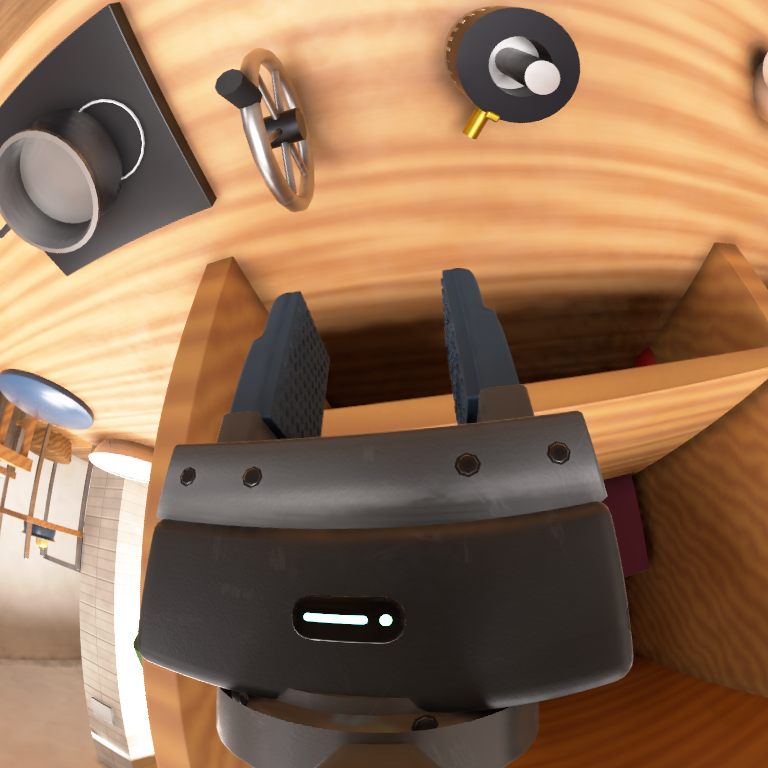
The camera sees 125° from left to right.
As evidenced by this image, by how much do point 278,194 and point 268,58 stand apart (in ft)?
0.35

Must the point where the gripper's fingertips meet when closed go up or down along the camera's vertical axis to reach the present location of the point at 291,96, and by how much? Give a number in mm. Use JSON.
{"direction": "up", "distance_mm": 208}

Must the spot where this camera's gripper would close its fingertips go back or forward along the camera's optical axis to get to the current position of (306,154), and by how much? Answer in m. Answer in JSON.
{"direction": "forward", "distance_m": 0.120}

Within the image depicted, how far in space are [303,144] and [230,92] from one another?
14.0 centimetres

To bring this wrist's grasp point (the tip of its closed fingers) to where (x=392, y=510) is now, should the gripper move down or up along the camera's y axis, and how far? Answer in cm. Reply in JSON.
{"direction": "down", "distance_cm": 4.6}

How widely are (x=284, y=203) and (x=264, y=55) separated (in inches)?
4.23

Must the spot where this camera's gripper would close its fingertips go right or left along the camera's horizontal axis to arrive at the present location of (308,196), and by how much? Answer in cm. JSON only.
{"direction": "left", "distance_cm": 5.5}

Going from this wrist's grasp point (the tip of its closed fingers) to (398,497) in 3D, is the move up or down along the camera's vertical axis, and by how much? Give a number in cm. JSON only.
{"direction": "down", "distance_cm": 4.4}

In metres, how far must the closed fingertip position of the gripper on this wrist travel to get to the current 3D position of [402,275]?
0.32

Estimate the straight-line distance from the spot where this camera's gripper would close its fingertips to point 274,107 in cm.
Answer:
17.9

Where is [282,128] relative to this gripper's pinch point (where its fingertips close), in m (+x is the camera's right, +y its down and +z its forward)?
(-0.066, -0.148, 0.059)

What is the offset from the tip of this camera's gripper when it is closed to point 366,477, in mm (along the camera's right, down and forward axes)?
(-1, 41, -65)

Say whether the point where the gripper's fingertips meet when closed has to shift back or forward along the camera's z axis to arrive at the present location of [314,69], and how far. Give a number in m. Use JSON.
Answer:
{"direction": "forward", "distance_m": 0.075}

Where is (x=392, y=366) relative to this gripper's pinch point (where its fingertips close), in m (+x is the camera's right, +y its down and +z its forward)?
(0.017, -0.006, 0.485)

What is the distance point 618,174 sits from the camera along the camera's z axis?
0.28 meters

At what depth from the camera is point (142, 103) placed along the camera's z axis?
18.2 cm

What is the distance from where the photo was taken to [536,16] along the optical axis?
131 mm

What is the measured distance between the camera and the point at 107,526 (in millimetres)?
1680

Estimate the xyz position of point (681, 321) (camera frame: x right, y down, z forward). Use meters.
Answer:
(0.537, -0.113, 0.472)

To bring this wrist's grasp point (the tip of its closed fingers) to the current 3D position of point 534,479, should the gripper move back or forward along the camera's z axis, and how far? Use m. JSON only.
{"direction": "back", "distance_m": 0.071}
